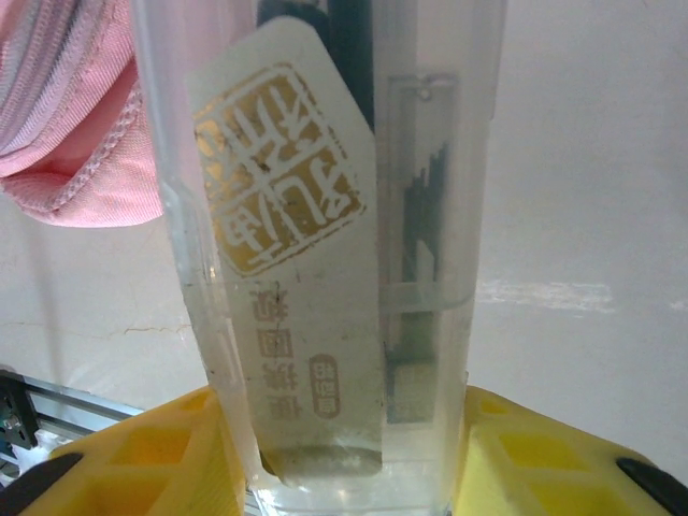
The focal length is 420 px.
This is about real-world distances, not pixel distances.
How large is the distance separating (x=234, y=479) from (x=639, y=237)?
139 millimetres

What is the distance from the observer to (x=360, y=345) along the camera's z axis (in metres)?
0.077

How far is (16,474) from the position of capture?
44.2 centimetres

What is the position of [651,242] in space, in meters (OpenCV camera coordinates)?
(0.100, -0.005, 0.136)

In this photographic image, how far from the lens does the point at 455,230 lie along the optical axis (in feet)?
0.244

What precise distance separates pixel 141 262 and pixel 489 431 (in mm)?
225

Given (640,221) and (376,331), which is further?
(640,221)

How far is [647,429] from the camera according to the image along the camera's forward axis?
0.513 feet

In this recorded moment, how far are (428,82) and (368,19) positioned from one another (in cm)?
1.3

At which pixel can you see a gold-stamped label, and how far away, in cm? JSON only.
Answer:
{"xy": [321, 215], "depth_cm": 7.2}

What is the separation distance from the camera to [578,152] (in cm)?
13.5

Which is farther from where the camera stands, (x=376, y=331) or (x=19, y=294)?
(x=19, y=294)

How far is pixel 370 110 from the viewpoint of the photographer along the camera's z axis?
2.64 inches

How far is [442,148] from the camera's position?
0.230ft

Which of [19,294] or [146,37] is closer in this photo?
[146,37]

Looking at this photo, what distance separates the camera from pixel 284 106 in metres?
0.066

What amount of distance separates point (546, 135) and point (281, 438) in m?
0.122

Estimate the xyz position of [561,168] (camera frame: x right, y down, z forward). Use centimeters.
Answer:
(7.3, -3.0, 13.9)
